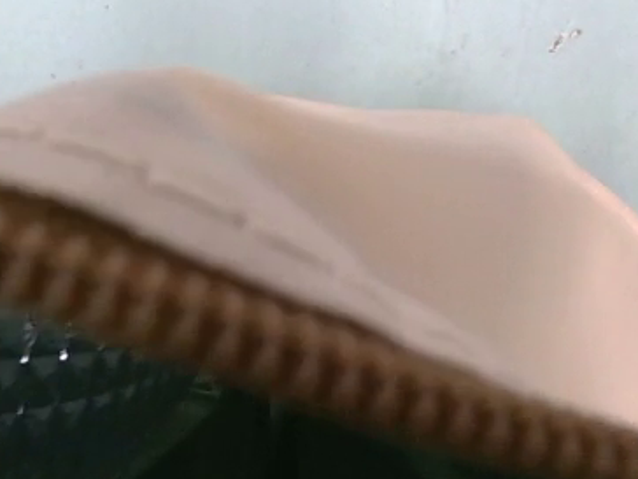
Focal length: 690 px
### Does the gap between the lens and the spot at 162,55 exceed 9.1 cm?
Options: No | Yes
Yes

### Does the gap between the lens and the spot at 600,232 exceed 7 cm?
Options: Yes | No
Yes

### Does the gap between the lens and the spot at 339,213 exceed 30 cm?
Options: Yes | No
No

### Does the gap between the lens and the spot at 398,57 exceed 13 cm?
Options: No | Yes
Yes

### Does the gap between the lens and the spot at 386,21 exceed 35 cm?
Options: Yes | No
No

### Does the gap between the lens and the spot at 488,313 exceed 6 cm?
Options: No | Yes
Yes

